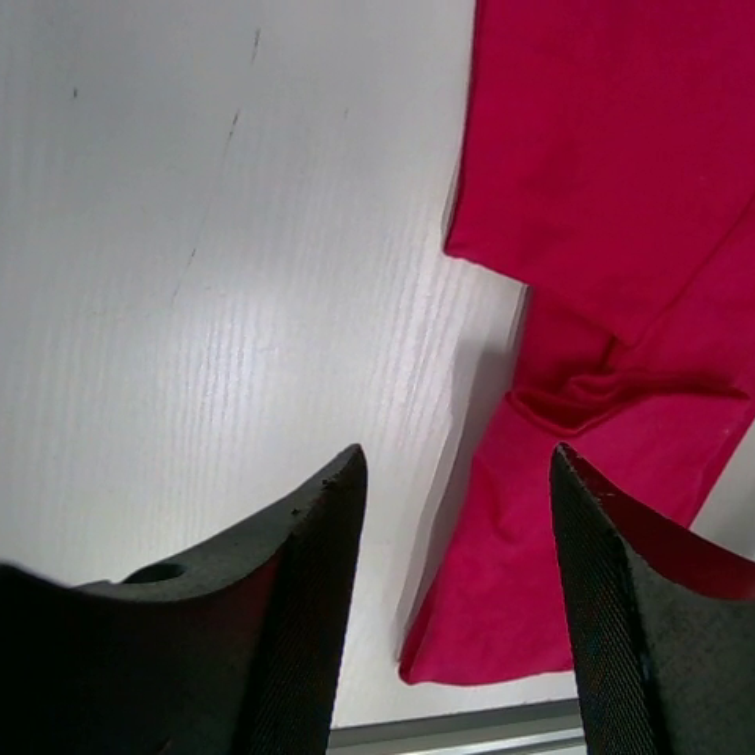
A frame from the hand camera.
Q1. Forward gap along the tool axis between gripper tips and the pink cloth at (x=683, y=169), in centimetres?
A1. 15.0

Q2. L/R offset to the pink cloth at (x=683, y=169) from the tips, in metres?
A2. right: 0.097

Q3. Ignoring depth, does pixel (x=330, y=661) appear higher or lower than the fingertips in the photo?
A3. lower

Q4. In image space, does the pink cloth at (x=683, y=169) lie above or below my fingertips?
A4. above

